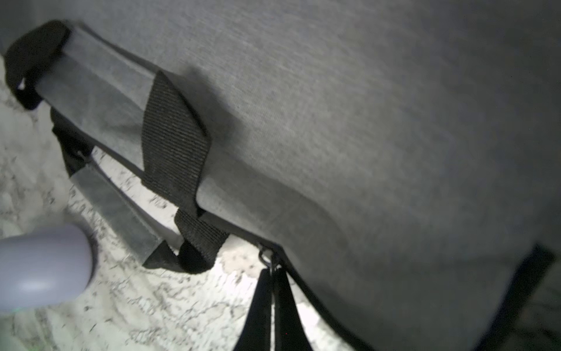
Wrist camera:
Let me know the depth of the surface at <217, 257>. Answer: About 13.1 cm
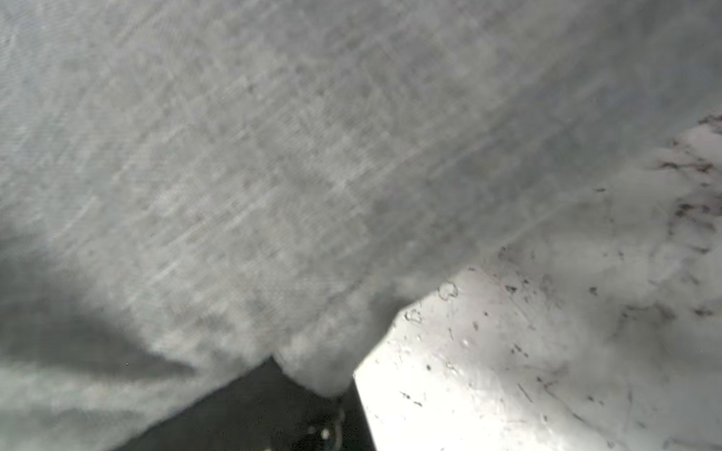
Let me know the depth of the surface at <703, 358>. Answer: About 12.3 cm
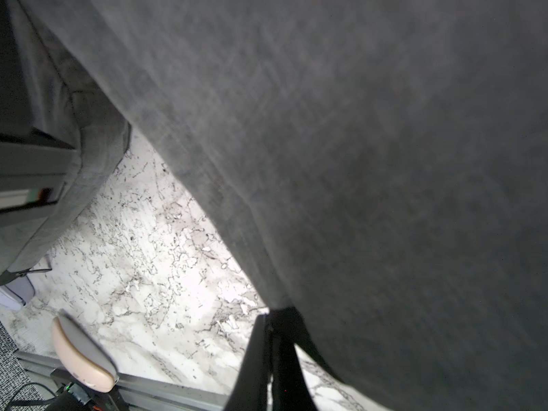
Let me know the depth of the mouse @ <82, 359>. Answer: About 27.1 cm
